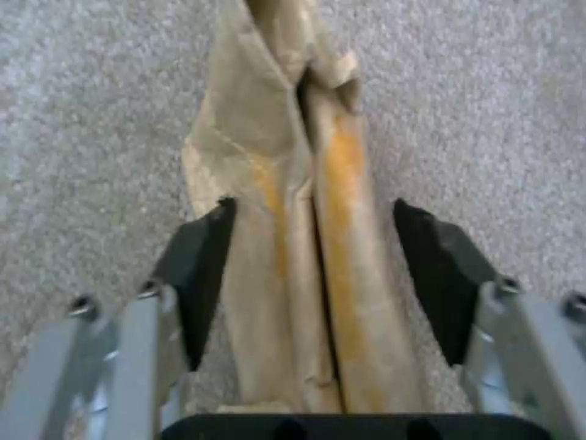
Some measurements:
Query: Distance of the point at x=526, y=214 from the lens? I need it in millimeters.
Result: 145 millimeters
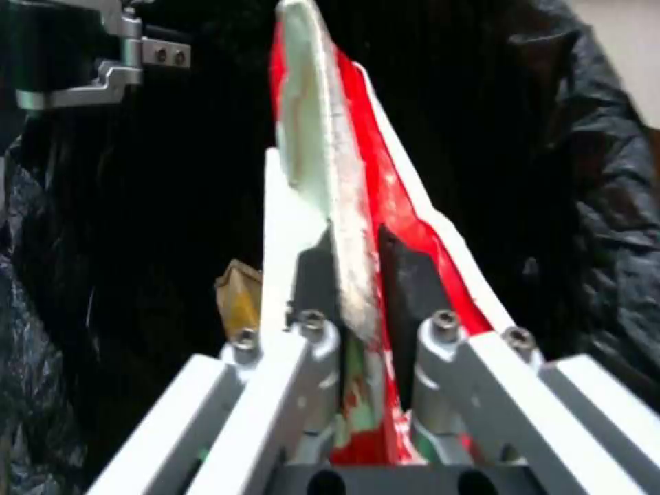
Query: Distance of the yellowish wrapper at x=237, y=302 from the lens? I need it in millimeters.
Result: 231 millimeters
